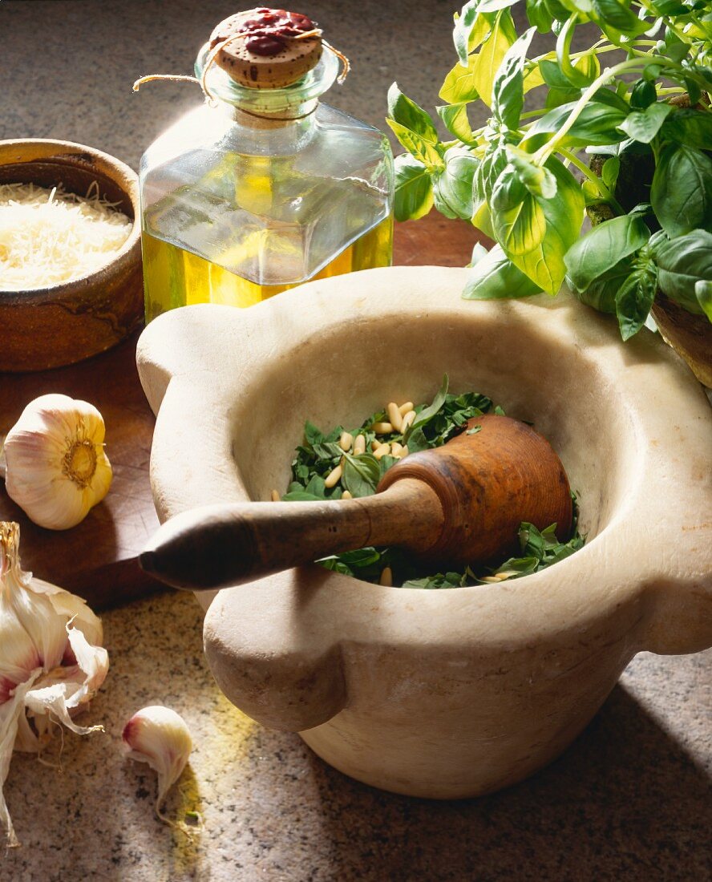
How far does the wooden pestle near (401, 513) lie from the point of view of this shot in cm? Digits only.

69.7

How far does the single garlic clove near (159, 746) lie from the point of view of this shot in cm? Digits only.

77.0

How far does the green basil leaf near (541, 228) lie from the point of view of this shot in cm? Digits only.

72.4

How far does the pestle handle near (287, 534) lie from the point of view of this shot in cm? Digits only.

63.6

